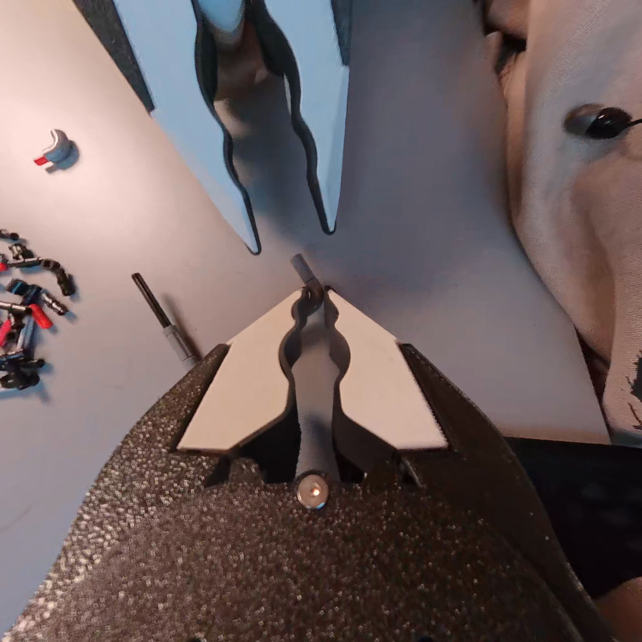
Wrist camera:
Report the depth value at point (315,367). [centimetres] 15.6 cm
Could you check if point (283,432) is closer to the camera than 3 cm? No
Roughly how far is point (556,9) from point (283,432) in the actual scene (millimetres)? 222 mm
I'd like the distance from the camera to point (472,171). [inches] 7.0 in
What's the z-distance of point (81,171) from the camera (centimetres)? 17.1 cm
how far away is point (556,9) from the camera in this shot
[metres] 0.128 m
